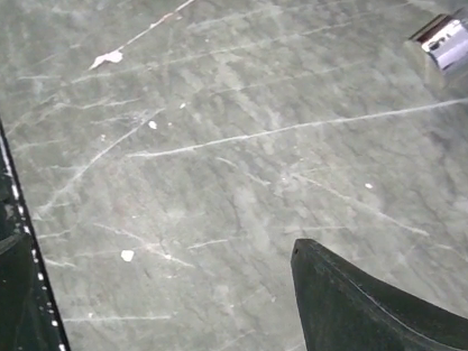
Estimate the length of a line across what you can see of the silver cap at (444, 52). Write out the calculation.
True span ~ 3.1 cm
Edge pixels: (425, 25), (459, 74)
Apparent span = sqrt((459 - 425)**2 + (74 - 25)**2) = 60 px
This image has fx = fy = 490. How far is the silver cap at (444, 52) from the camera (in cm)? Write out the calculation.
Distance from the camera = focal length * true span / apparent span = 490 * 3.1 / 60 = 25.3 cm
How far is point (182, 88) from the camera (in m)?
0.40
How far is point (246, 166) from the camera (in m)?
0.36
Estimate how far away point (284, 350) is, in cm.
31.8
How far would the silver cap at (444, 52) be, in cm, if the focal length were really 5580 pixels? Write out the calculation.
Distance from the camera = focal length * true span / apparent span = 5580 * 3.1 / 60 = 288.3 cm
